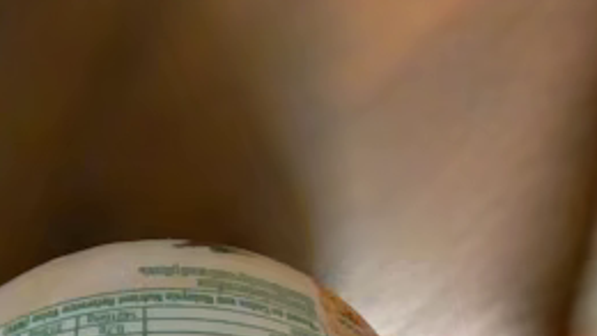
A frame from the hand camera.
(1) how far away is the spot at (439, 113) from the spot at (474, 307)
Measure in meters. Return JSON.
Solution: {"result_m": 0.033}
(2) Tell me how far into the scene the spot at (269, 217) sits, measured from the camera. Measure in meters. Return JSON.
Solution: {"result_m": 0.116}
(3) the depth at the spot at (439, 113)? Measure in meters. Return JSON.
Solution: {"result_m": 0.120}
(4) What's the depth of the spot at (508, 332) in this frame? Measure in meters. Return JSON.
Solution: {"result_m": 0.131}
(5) Can you tell if the spot at (474, 307) is more than 0.061 m away from the camera? Return JSON.
Solution: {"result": true}
